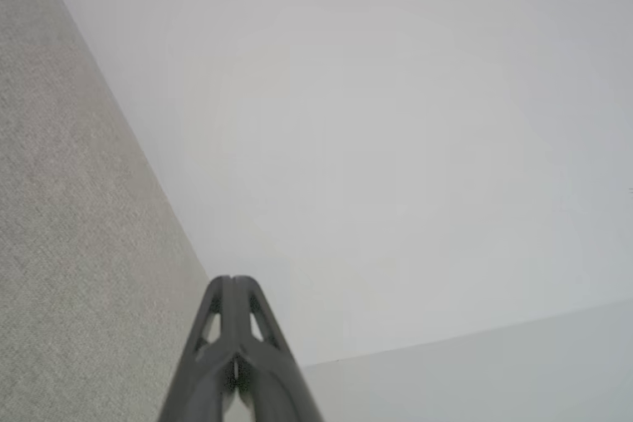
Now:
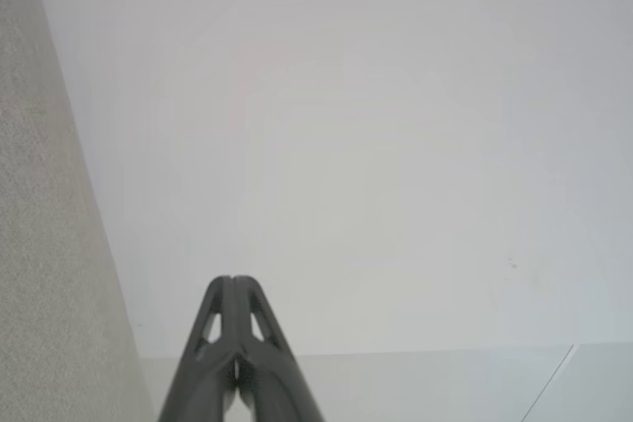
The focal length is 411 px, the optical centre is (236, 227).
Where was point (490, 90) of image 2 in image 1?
[552, 18]
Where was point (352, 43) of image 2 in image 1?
[389, 21]
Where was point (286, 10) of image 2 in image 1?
[314, 13]
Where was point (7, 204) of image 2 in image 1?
[118, 258]
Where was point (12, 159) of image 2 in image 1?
[114, 220]
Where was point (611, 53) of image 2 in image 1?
out of view
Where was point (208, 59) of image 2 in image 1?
[255, 81]
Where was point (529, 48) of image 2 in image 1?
out of view
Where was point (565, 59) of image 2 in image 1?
out of view
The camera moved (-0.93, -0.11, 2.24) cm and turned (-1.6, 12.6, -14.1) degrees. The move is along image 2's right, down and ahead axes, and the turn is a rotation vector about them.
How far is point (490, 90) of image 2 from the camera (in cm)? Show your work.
Match in image 1: (552, 18)
Lens distortion: too large to triangulate
Depth by eye ≈ 47.7 cm
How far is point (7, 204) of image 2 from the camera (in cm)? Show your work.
Match in image 1: (118, 258)
Lens distortion: small
Without the rotation = (118, 258) rotated by (1.6, -12.6, 14.1) degrees = (10, 205)
Disparity in x = 10 - 7 = 3 px, too small to triangulate
Depth by eye ≈ 24.6 cm
